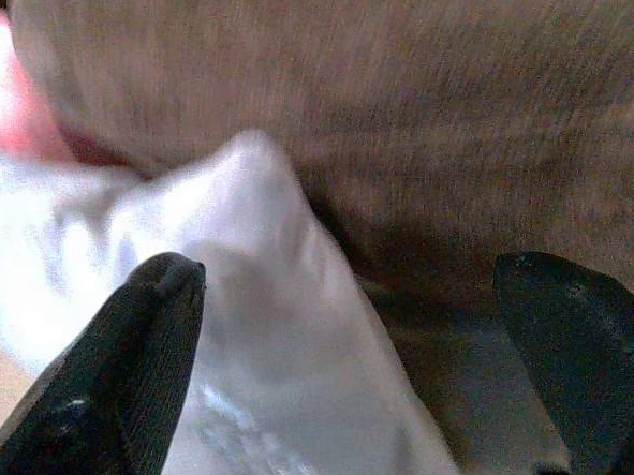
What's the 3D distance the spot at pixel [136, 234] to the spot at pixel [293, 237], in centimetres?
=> 5.1 centimetres
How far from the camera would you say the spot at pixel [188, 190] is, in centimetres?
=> 13.3 centimetres
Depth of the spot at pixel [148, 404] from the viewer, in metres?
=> 0.067 metres
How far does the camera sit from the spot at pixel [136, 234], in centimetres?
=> 13.6 centimetres
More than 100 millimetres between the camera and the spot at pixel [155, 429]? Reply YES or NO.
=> NO
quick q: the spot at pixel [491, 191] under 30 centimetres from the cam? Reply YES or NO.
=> YES
